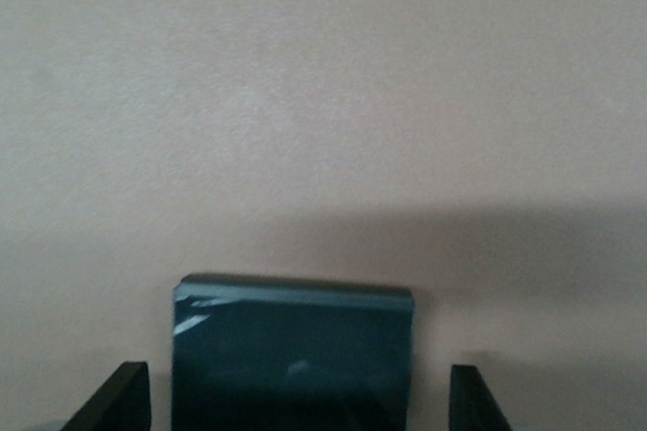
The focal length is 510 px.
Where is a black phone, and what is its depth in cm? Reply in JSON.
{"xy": [291, 389], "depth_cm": 15.0}
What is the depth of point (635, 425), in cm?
15.9
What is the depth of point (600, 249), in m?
0.158
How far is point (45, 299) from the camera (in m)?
0.171
